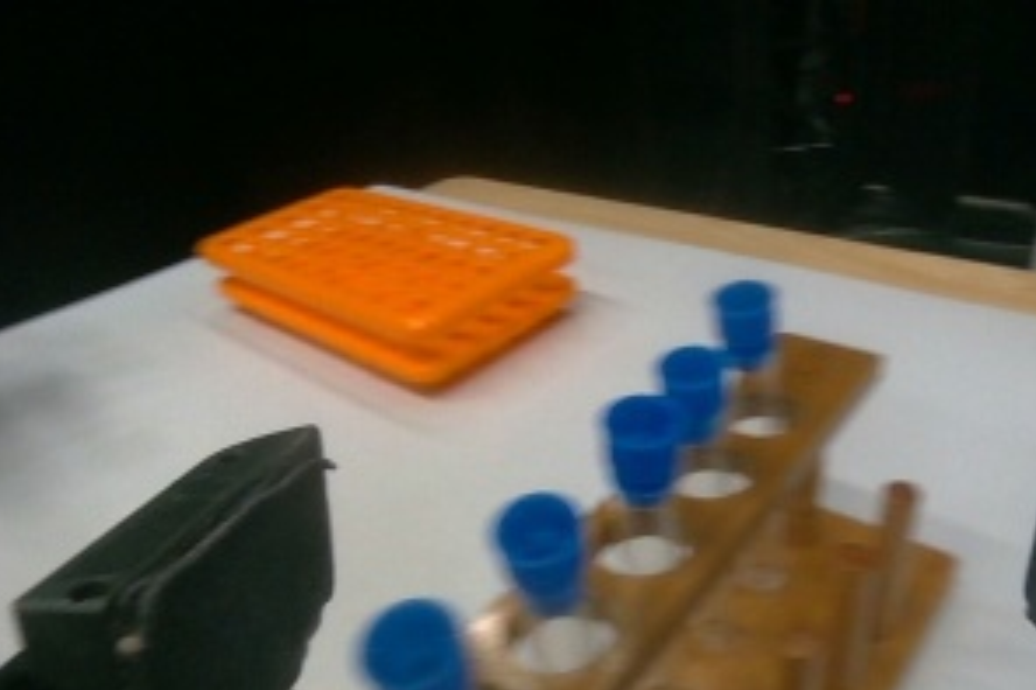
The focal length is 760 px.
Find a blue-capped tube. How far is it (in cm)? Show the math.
Location: (743, 299)
Edges: (740, 280), (762, 437)
Apparent span = √((762 - 740)² + (437 - 280)²) = 159 px
Actual span ≈ 4.3 cm
Depth = focal length × actual span / apparent span = 760 × 4.3 / 159 = 20.6 cm
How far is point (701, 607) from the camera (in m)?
0.169
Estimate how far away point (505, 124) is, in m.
1.633
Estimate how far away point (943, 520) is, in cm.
29.1
